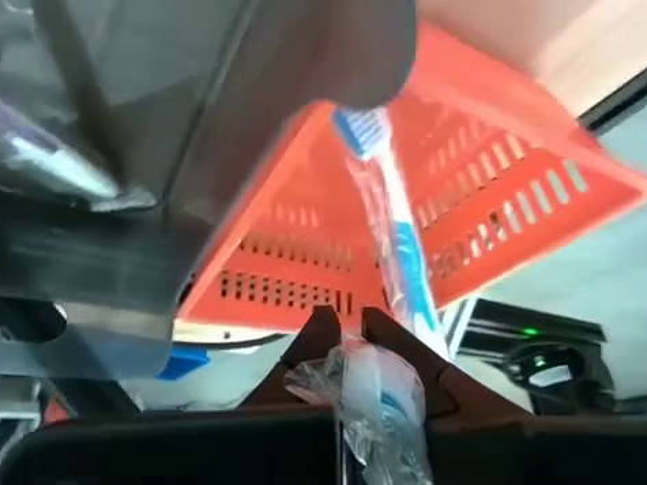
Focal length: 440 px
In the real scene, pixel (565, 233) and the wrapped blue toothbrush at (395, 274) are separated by 6 centimetres, point to point.
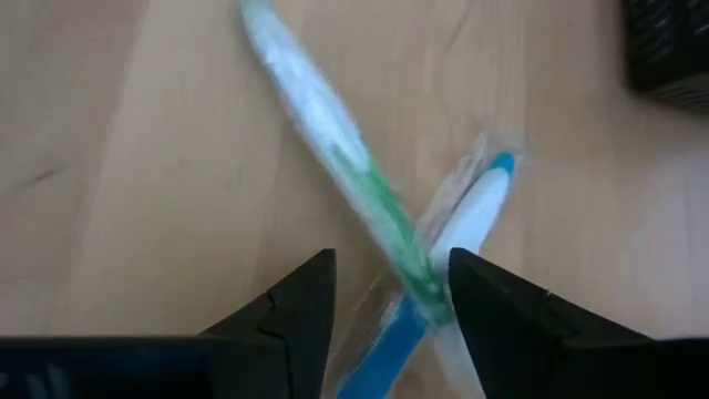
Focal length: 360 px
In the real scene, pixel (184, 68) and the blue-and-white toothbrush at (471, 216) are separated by 10 centimetres, point to point.
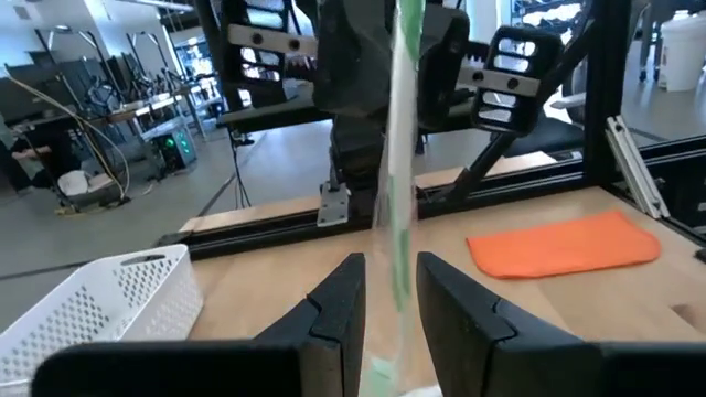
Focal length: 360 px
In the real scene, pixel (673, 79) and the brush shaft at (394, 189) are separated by 446 centimetres, point to point.
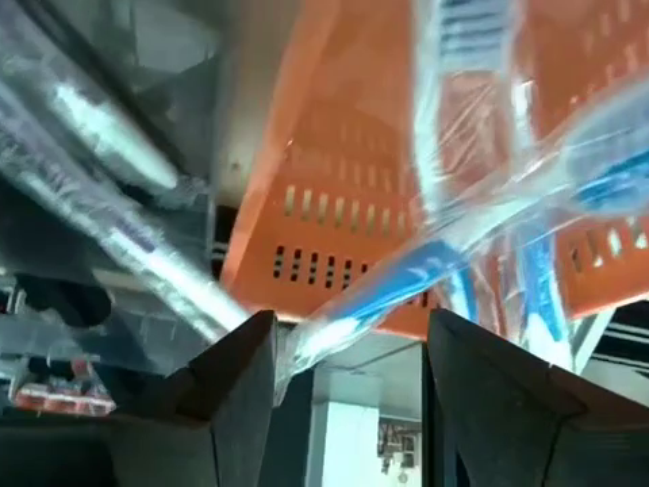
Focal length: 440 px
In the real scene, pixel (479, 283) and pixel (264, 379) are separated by 8 centimetres, point to point.
